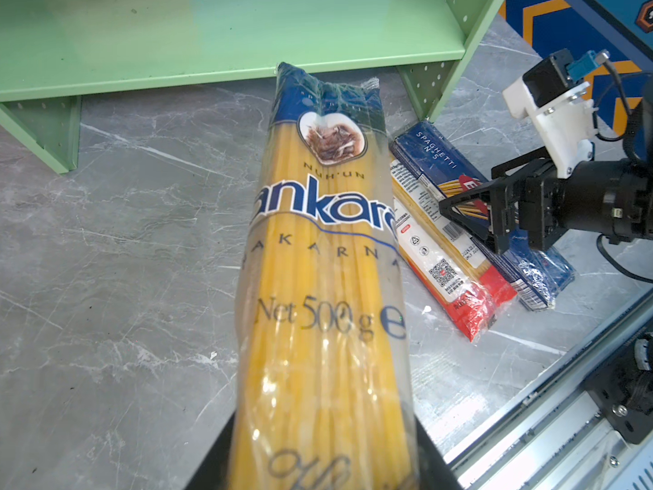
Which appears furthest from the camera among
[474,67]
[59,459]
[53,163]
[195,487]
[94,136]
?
[474,67]

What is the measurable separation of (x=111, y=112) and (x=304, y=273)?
0.475 metres

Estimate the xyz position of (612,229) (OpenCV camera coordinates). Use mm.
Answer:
(230, -12, 247)

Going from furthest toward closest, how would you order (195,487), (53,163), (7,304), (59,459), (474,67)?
(474,67), (53,163), (7,304), (59,459), (195,487)

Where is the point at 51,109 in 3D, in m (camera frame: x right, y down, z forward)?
(-0.329, -0.152, 0.356)

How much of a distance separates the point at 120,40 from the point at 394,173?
32.9cm

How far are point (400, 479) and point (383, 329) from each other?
29mm

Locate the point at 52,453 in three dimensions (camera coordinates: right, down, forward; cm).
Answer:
(-25.3, 18.0, 28.4)

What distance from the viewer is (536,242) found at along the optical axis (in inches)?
10.89

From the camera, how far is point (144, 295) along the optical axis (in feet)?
1.112

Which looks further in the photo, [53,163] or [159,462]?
[53,163]

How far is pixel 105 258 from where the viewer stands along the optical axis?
0.347 m

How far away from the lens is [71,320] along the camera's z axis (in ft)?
1.057

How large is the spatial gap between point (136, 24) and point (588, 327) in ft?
2.027

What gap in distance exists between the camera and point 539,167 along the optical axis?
10.73 inches

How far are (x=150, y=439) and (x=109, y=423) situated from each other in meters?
0.043

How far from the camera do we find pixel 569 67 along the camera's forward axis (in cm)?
24.8

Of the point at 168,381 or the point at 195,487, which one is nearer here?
the point at 195,487

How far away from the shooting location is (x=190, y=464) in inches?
11.58

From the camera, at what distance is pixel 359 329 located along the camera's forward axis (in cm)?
7.8

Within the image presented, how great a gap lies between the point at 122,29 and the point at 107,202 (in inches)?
7.14

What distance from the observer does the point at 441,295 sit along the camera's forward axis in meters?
0.363
